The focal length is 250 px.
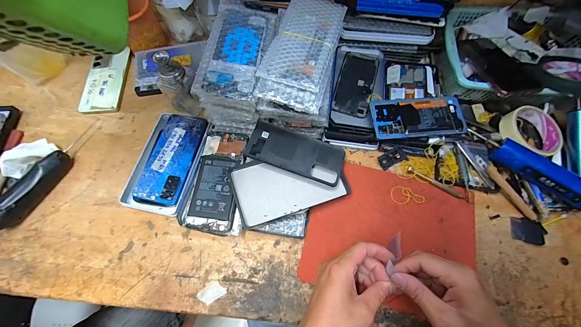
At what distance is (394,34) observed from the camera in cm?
43.8

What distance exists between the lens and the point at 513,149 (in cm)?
38.2

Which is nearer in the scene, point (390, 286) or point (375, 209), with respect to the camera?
point (390, 286)

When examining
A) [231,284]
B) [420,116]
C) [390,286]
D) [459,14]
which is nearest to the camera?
[390,286]

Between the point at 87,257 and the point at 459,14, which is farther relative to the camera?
the point at 459,14

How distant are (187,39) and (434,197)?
0.56 m

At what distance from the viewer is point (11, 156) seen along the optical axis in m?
0.42

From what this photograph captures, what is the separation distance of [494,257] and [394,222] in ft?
0.48

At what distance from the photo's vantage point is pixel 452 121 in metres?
0.41

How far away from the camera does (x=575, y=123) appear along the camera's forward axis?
37.8 centimetres

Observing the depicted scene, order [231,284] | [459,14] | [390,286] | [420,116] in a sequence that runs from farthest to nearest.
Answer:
[459,14], [420,116], [231,284], [390,286]

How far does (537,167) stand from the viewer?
1.182 feet

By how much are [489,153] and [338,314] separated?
1.182 ft

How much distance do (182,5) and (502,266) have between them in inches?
26.27

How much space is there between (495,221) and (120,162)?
63.2 centimetres

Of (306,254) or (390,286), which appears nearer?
(390,286)

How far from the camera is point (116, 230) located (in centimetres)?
39.5

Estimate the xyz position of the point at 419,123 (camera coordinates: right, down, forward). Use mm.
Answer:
(210, -66, 406)

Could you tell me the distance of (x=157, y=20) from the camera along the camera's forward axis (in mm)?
498

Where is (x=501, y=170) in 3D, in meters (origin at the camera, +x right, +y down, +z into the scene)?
(0.348, 0.011, 0.411)

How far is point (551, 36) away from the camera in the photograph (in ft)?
1.44

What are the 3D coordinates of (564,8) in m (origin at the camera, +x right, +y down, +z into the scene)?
(0.469, -0.265, 0.426)

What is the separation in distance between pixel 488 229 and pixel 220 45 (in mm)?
489
